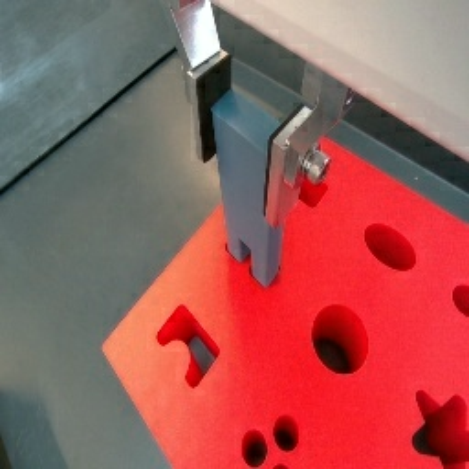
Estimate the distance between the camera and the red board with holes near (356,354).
around 20.3 cm
